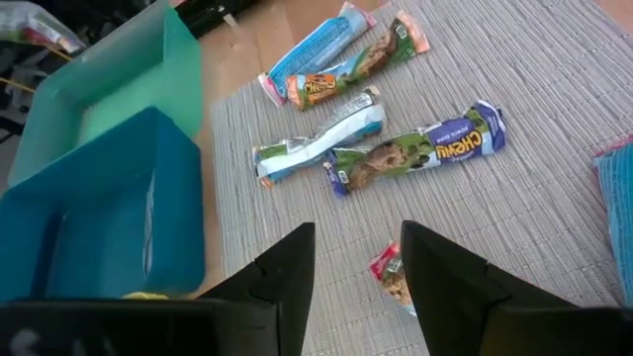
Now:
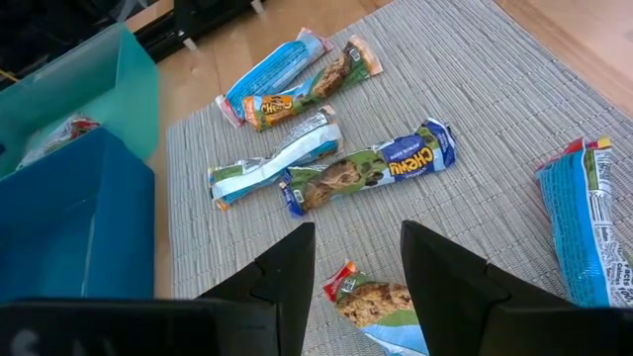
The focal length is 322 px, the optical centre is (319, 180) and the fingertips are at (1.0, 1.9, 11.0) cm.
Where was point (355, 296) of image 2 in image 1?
[400, 276]
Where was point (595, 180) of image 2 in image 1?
out of view
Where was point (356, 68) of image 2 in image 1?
[402, 46]
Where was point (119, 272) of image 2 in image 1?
[174, 243]
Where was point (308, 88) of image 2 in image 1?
[351, 67]
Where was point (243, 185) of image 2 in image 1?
[288, 164]
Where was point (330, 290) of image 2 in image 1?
[376, 269]
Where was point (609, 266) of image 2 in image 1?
out of view
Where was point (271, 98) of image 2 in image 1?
[314, 77]
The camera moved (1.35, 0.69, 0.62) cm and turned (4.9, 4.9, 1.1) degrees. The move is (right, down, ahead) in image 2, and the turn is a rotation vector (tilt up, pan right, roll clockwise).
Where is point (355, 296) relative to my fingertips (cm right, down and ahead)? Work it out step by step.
In image 1: (400, 276)
Lens distortion: small
With the camera's turn undone = (400, 276) rotated by (-4.9, -4.9, -1.1) degrees = (375, 303)
Parallax in x = 375 - 355 = 20 px
Pixels from centre = 375 - 319 = 56 px
Depth = (focal length * move right - pixels from centre * move ahead) / parallax = (322 * 1.35 - 56 * 0.62) / 20 = (434.7 - 34.72) / 20 = 399.98 / 20 = 20.0 cm
Right of the camera = (x - centre x) * depth / focal length = (355 - 319) * 20.0 / 322 = 2.2 cm
Down from the camera = (y - centre y) * depth / focal length = (296 - 180) * 20.0 / 322 = 7.2 cm
From the fingertips = (right, down, depth) - fingertips = (2.2, 7.2, 20.0) - (1.0, 1.9, 11.0) = (1.2, 5.3, 9.0) cm
Between the fingers? no
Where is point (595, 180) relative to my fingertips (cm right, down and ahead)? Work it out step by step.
In image 1: out of view, so can't triangulate
Depth: about 17.8 cm
Right of the camera: about 15.6 cm
Down from the camera: about 0.0 cm
From the fingertips = (right, down, depth) - fingertips = (15.6, 0.0, 17.8) - (1.0, 1.9, 11.0) = (14.6, -1.9, 6.8) cm
Between the fingers? no
